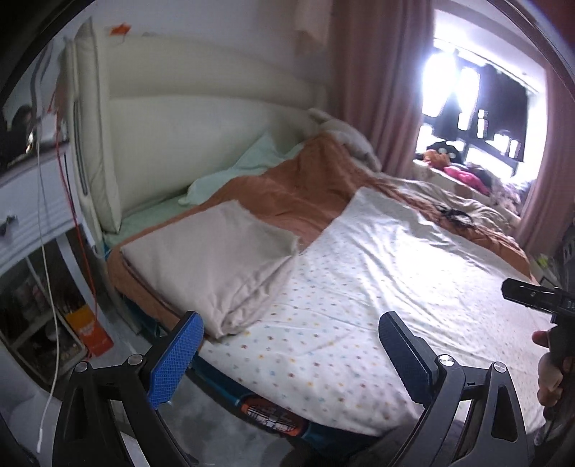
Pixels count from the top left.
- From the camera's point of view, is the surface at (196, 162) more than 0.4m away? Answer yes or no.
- yes
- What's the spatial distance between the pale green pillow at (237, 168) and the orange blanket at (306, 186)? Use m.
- Around 0.314m.
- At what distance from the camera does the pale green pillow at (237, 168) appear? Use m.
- I'd estimate 0.915m.
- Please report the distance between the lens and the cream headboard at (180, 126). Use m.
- It's about 0.639m away.
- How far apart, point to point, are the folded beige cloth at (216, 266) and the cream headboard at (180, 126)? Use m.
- That's roughly 0.575m.
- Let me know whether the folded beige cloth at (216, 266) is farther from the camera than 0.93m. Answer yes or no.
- no
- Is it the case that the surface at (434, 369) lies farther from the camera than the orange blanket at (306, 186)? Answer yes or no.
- no
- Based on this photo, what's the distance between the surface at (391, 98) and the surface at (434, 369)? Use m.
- ~1.829m
